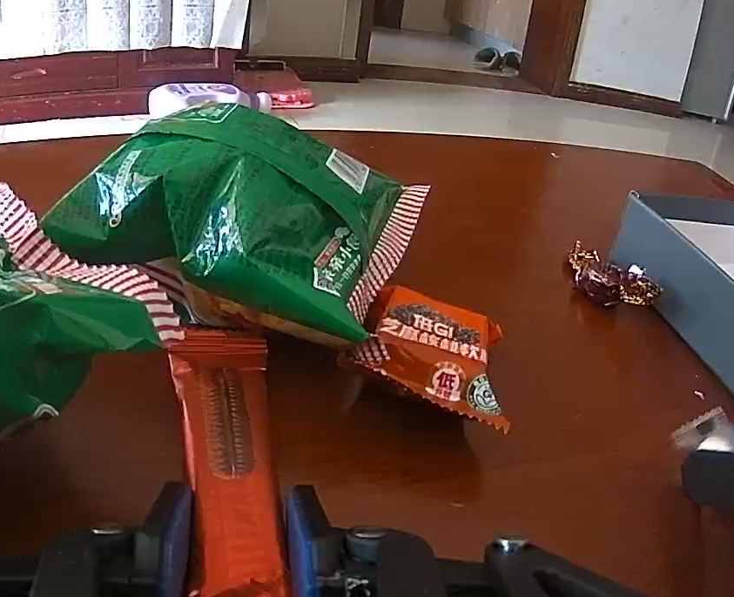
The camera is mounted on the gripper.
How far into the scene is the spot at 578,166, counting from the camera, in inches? 18in
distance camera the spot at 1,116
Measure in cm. 151cm
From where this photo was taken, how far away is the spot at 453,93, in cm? 231cm
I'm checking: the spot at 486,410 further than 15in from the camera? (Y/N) N
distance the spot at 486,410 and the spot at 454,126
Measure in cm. 188cm
